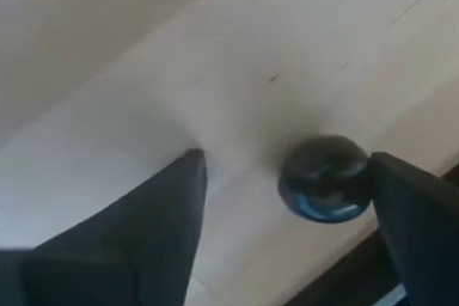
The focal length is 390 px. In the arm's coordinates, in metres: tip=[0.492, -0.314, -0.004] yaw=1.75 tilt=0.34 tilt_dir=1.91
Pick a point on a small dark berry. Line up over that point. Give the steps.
Small dark berry: pixel (324, 178)
Going straight down, the gripper lands at: (278, 170)
Error right in the picture ≈ 0.003 m
Error up in the picture ≈ 0.007 m (measured parallel to the ground, though from here the point appears below the landing spot)
Picture right, in the arm's axes = (cos(yaw), sin(yaw)) = (cos(1.75), sin(1.75)) = (-0.178, 0.984)
Picture up, in the arm's axes = (-sin(yaw), cos(yaw)) = (-0.984, -0.178)
Move = error right × picture right + error up × picture up = 0.003 × (-0.178, 0.984) + 0.007 × (-0.984, -0.178) = (-0.007, 0.002) m
Goal = tip + move = (0.492, -0.314) + (-0.007, 0.002) = (0.485, -0.312) m
Length of the move = √((-0.007)² + 0.002²) = 0.007 m
Lined up already (within 0.02 m)? 0.007 < 0.02, so yes
